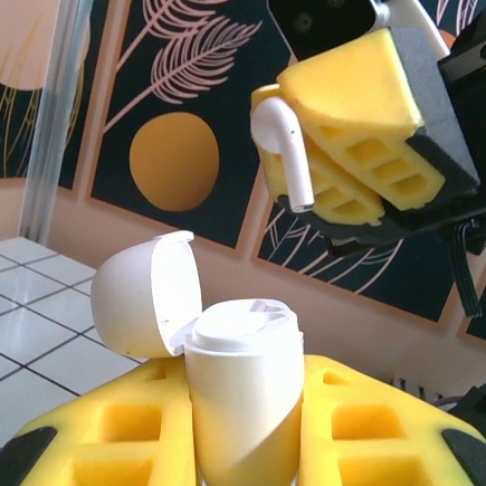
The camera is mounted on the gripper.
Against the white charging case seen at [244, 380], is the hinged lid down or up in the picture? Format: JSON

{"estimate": "up"}

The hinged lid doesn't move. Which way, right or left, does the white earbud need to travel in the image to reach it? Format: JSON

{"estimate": "left"}

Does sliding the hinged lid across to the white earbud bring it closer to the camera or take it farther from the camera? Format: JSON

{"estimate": "farther"}

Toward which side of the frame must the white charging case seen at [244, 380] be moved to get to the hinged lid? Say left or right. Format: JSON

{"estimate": "left"}

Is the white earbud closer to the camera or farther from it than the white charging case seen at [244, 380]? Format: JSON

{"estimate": "farther"}

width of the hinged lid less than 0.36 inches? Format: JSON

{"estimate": false}

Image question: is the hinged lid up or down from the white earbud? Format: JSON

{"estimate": "down"}

